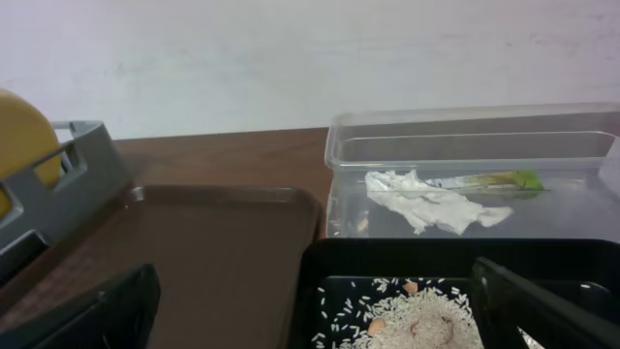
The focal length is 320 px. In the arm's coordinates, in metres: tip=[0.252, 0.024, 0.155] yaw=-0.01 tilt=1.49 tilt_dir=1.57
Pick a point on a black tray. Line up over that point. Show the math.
Black tray: at (565, 265)
Going straight down, the gripper lands: below the image
Gap right in the image ≈ 0.205 m
Gap up in the image ≈ 0.130 m
Image right, in the arm's axes = (cos(yaw), sin(yaw)) = (cos(-0.01), sin(-0.01)) = (1.000, -0.010)
Image up, in the arm's axes = (-sin(yaw), cos(yaw)) = (0.010, 1.000)
Move = gap right · image right + gap up · image up = 0.205 · (1.000, -0.010) + 0.130 · (0.010, 1.000) = (0.206, 0.128) m
Goal = tip + move = (0.252, 0.024) + (0.206, 0.128) = (0.458, 0.152) m
Length of the move = √(0.206² + 0.128²) = 0.243 m
Lined up before the move (within 0.02 m)? 0.243 ≥ 0.02, so no
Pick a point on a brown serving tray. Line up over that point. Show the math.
Brown serving tray: at (223, 237)
Going straight down, the gripper lands: below the image
Gap right in the image ≈ -0.117 m
Gap up in the image ≈ 0.214 m
Image right, in the arm's axes = (cos(yaw), sin(yaw)) = (cos(-0.01), sin(-0.01)) = (1.000, -0.010)
Image up, in the arm's axes = (-sin(yaw), cos(yaw)) = (0.010, 1.000)
Move = gap right · image right + gap up · image up = -0.117 · (1.000, -0.010) + 0.214 · (0.010, 1.000) = (-0.115, 0.215) m
Goal = tip + move = (0.252, 0.024) + (-0.115, 0.215) = (0.137, 0.239) m
Length of the move = √((-0.115)² + 0.215²) = 0.244 m
Lined up before the move (within 0.02 m)? 0.244 ≥ 0.02, so no
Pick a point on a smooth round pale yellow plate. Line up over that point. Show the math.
Smooth round pale yellow plate: at (29, 141)
Going straight down, the gripper lands: below the image
Gap right in the image ≈ -0.314 m
Gap up in the image ≈ 0.250 m
Image right, in the arm's axes = (cos(yaw), sin(yaw)) = (cos(-0.01), sin(-0.01)) = (1.000, -0.010)
Image up, in the arm's axes = (-sin(yaw), cos(yaw)) = (0.010, 1.000)
Move = gap right · image right + gap up · image up = -0.314 · (1.000, -0.010) + 0.250 · (0.010, 1.000) = (-0.311, 0.253) m
Goal = tip + move = (0.252, 0.024) + (-0.311, 0.253) = (-0.059, 0.277) m
Length of the move = √((-0.311)² + 0.253²) = 0.401 m
Lined up before the move (within 0.02 m)? 0.401 ≥ 0.02, so no
